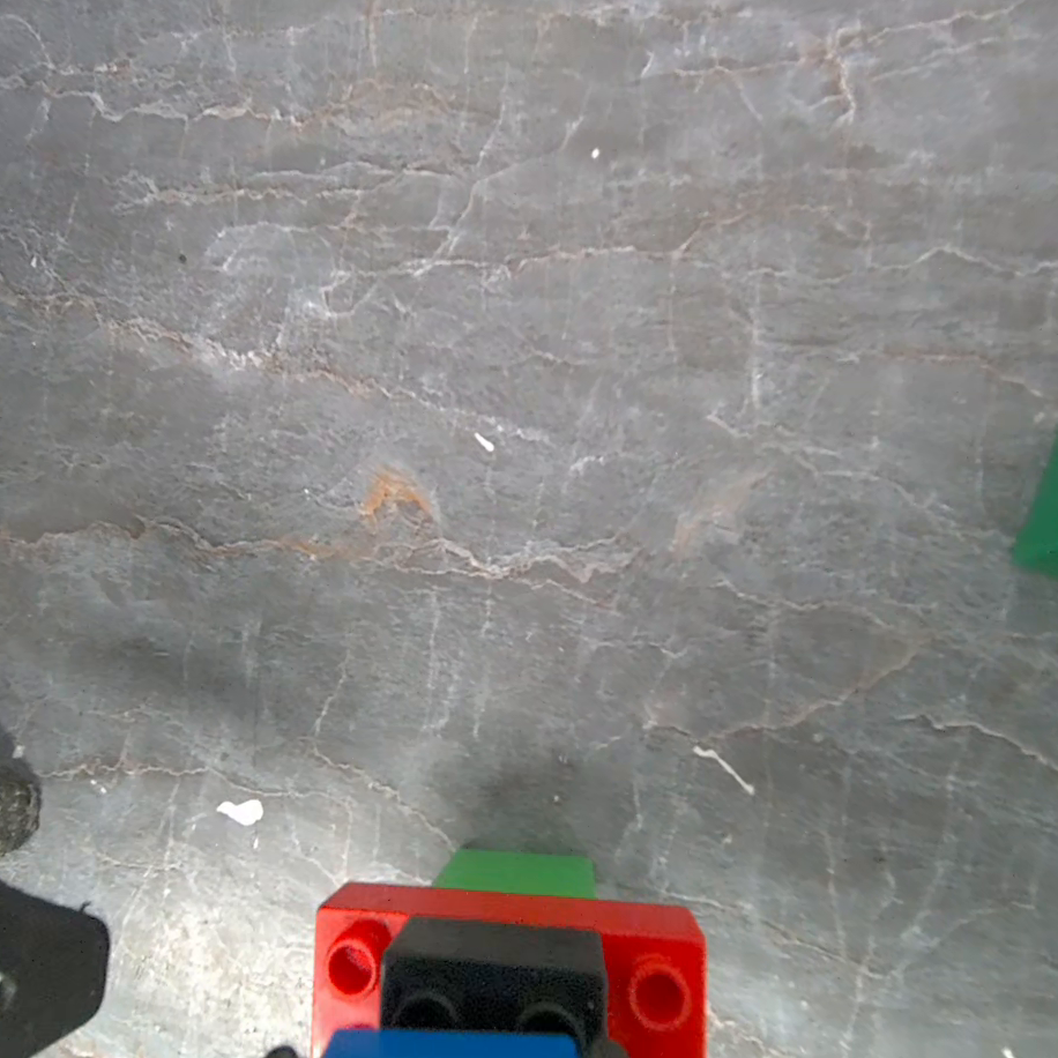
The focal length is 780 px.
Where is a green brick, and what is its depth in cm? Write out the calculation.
Location: (499, 865)
Opposite edges: (445, 868), (593, 878)
Span in pixels = √((593 - 445)² + (878 - 868)²) = 148 px
Actual span ≈ 3.1 cm
Distance = focal length × actual span / span in pixels = 780 × 3.1 / 148 = 16.3 cm
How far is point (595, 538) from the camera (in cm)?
18.5
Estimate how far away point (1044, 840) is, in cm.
16.5
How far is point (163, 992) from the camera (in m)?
0.195
